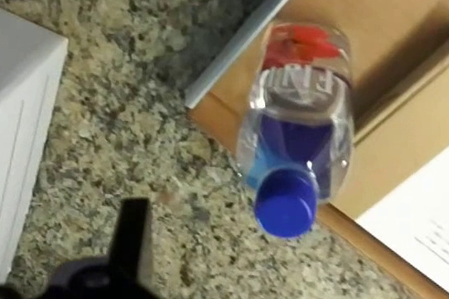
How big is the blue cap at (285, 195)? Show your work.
Physical size ~ 3.4 cm
Opposite edges: (285, 168), (285, 237)
Size in pixels = 237 - 168 = 69 px
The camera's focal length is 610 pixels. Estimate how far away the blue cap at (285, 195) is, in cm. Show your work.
Depth = focal length * physical size / size in pixels = 610 * 3.4 / 69 = 30.1 cm
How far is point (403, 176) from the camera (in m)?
0.44
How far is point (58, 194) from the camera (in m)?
0.56
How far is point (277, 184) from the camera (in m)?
0.30
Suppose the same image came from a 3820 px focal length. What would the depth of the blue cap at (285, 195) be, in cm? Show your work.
Depth = focal length * physical size / size in pixels = 3820 * 3.4 / 69 = 188.2 cm
